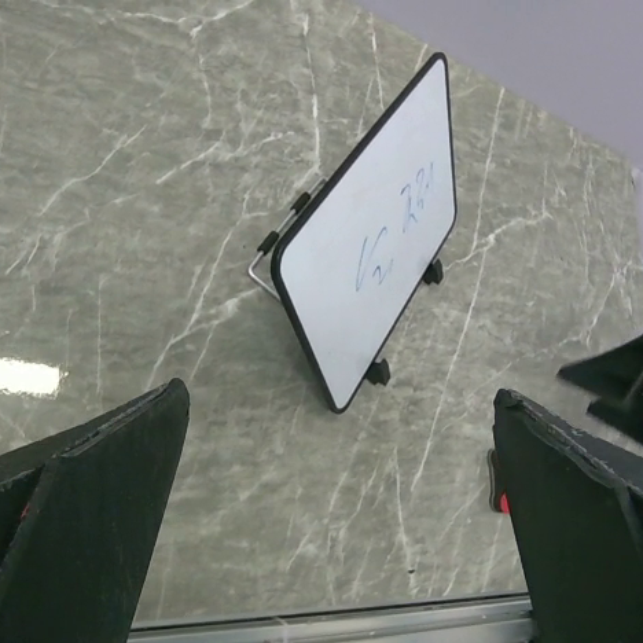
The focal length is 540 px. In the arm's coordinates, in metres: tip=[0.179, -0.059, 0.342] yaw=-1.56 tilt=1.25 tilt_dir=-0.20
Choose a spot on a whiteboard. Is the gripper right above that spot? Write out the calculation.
Whiteboard: pixel (353, 257)
Going straight down, the gripper lands at: (121, 462)
Gap right in the picture ≈ 0.141 m
Gap up in the picture ≈ 0.167 m
Picture right, in the arm's axes = (cos(yaw), sin(yaw)) = (cos(-1.56), sin(-1.56)) = (0.011, -1.000)
Picture up, in the arm's axes = (-sin(yaw), cos(yaw)) = (1.000, 0.011)
Move = gap right · picture right + gap up · picture up = 0.141 · (0.011, -1.000) + 0.167 · (1.000, 0.011) = (0.169, -0.139) m
New position = tip + move = (0.179, -0.059) + (0.169, -0.139) = (0.348, -0.198) m
Distance to move = √(0.169² + (-0.139)²) = 0.219 m
Lined up (within 0.02 m)? 0.219 ≥ 0.02, so no
